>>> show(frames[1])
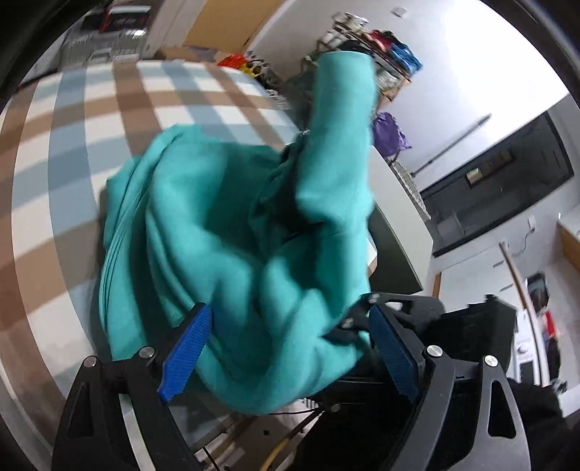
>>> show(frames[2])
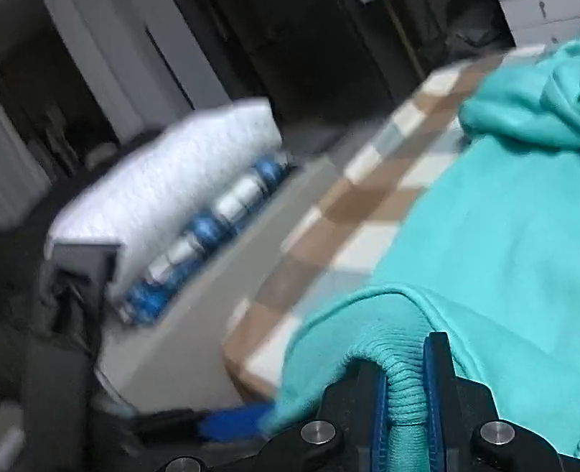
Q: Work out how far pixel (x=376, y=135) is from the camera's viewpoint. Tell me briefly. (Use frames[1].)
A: Estimated at 1.114 m.
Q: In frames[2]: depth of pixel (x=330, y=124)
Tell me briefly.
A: Maybe 2.327 m.
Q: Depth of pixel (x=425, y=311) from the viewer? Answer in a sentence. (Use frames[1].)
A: Pixel (x=425, y=311) sits about 0.156 m away.
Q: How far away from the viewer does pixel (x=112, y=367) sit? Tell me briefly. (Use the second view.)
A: Around 0.420 m.
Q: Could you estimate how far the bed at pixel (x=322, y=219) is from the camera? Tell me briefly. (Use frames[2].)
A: Around 0.478 m.
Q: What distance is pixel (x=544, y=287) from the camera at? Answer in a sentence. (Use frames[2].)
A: That's 0.221 m.
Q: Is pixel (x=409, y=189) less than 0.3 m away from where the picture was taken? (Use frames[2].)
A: no
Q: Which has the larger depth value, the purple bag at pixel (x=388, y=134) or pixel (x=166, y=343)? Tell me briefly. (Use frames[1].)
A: The purple bag at pixel (x=388, y=134).
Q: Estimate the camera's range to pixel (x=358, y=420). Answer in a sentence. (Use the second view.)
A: The camera is 0.089 m from pixel (x=358, y=420).
